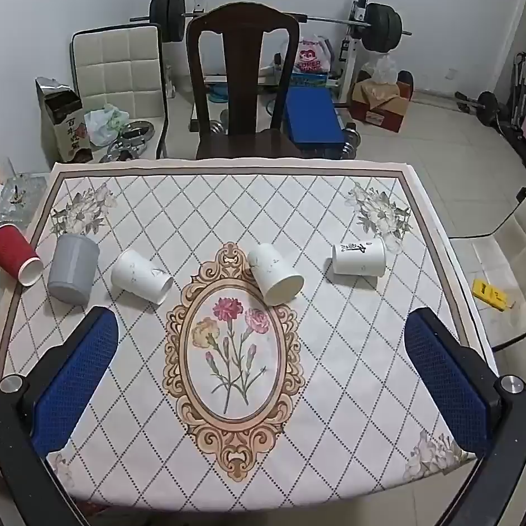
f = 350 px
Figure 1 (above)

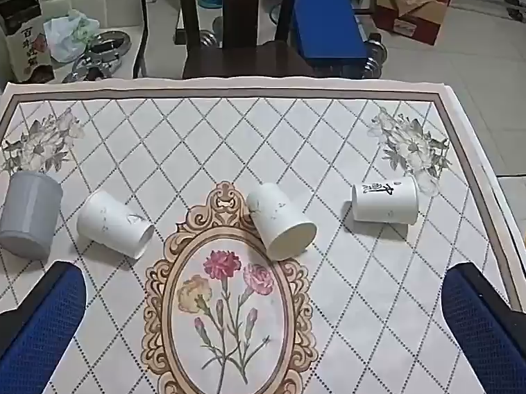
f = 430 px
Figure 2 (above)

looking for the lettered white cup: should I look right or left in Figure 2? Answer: right
